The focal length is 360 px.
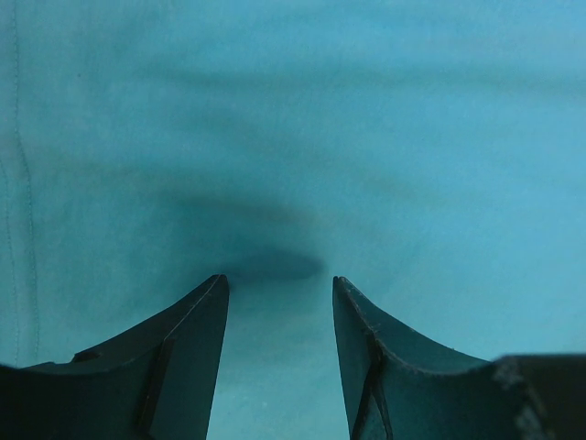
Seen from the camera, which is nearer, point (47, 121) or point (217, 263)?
point (47, 121)

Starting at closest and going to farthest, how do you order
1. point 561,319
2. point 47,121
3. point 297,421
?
1. point 47,121
2. point 297,421
3. point 561,319

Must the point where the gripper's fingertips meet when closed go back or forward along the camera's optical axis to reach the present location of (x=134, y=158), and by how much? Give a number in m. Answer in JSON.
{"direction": "back", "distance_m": 0.021}

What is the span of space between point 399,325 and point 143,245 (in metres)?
0.10

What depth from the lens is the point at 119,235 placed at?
13.5 cm

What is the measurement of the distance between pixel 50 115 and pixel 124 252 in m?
0.05

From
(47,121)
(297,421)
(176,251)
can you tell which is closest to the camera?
(47,121)

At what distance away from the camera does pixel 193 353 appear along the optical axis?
9.5 cm

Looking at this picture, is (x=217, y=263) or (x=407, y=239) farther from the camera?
(x=407, y=239)

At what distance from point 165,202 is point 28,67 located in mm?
59

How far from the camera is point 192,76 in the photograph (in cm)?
12.4

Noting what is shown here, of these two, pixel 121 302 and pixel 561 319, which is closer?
pixel 121 302

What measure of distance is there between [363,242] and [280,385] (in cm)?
8.5

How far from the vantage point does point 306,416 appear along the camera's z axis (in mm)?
193

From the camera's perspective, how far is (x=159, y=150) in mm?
129

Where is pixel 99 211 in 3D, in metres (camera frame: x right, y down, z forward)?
(-0.074, -0.004, 0.131)

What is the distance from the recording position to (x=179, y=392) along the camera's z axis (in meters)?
0.08

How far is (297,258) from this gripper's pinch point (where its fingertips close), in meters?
0.02

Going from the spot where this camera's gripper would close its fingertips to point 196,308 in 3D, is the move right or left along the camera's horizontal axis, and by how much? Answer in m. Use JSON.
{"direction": "left", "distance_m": 0.021}

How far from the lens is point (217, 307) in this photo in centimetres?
12.5

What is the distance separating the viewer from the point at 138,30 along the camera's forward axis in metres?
0.12

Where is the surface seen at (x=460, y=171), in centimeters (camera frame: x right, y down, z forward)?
(7.5, -2.4, 16.5)

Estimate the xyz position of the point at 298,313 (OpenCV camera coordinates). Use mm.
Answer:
(0, 42, 169)

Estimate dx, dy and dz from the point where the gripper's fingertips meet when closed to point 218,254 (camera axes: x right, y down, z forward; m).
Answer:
(-0.025, -0.011, 0.000)

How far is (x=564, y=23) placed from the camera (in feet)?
0.50

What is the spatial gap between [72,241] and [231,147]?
69 mm

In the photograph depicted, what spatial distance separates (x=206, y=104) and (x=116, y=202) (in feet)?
0.16
